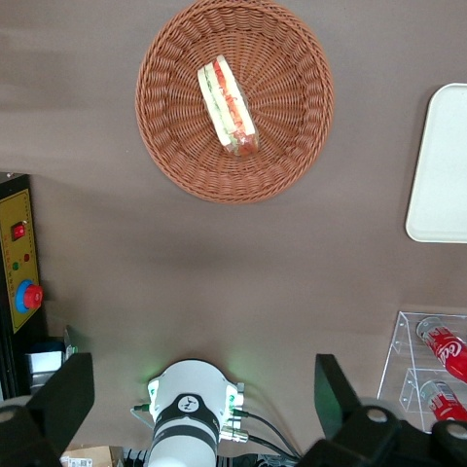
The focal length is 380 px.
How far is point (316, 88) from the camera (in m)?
0.56
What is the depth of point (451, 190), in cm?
65.1
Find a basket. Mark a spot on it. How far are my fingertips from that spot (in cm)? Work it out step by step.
Where the fingertips would meet: at (207, 359), depth ~ 16.3 cm
Basket: at (274, 55), depth ~ 56.9 cm
Forward = object depth - fingertip depth = 56.9 - 16.3 = 40.6 cm
Right of the fingertips ~ 7.2 cm
Down from the fingertips ~ -32.9 cm
Total distance = sqrt(forward**2 + right**2 + down**2) = sqrt(40.6**2 + 7.2**2 + (-32.9)**2) = 52.8 cm
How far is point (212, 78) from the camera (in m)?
0.53
